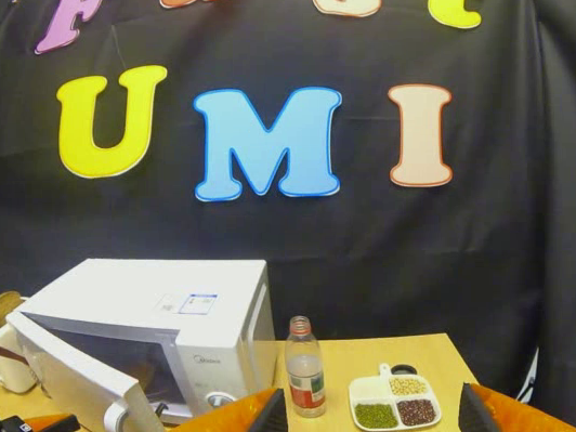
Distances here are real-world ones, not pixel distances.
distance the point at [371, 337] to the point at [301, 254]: 0.312m
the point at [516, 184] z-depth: 0.755m
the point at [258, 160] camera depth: 0.822m
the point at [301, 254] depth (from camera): 0.840m
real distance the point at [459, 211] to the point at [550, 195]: 0.253m
